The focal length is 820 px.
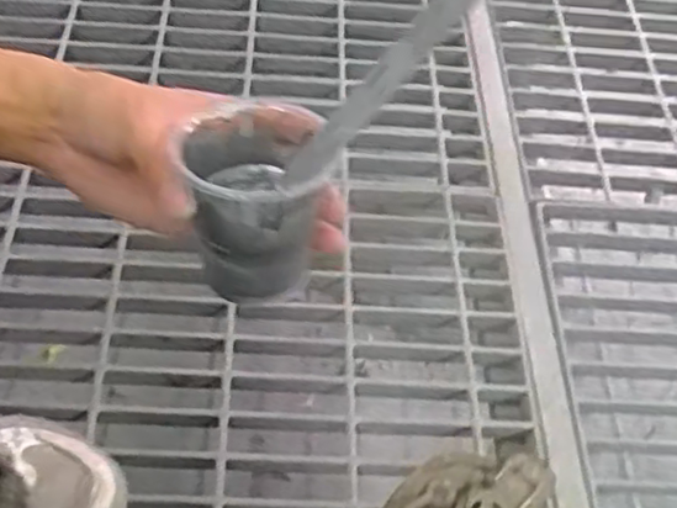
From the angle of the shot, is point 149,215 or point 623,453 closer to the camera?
point 149,215

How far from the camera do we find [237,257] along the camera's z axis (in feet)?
1.218

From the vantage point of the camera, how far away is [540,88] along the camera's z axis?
1.049 metres

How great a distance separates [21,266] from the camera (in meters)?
0.793

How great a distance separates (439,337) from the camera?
816 mm

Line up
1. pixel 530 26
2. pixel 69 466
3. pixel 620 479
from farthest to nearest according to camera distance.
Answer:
pixel 530 26 → pixel 620 479 → pixel 69 466

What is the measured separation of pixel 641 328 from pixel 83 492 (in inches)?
22.14

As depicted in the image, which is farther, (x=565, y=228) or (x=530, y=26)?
(x=530, y=26)

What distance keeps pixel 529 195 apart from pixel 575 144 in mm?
108

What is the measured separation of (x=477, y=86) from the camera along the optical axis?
101.1 centimetres

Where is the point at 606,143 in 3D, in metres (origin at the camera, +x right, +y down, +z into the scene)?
(0.319, -0.132, 0.993)

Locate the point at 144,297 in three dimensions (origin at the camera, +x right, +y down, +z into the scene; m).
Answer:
(-0.188, 0.042, 0.784)

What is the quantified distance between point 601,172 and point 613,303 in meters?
0.186

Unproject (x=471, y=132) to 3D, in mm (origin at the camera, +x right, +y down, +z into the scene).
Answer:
(157, -143, 972)

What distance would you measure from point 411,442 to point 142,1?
0.658m

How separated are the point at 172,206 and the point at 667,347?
635 mm

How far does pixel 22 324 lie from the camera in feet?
2.465

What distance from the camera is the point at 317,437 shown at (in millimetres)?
755

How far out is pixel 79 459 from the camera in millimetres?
624

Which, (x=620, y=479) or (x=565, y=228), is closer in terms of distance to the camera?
(x=620, y=479)

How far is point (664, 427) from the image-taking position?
782 millimetres

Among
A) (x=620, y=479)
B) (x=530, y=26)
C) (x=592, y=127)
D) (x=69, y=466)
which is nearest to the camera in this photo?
(x=69, y=466)

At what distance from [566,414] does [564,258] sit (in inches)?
7.54
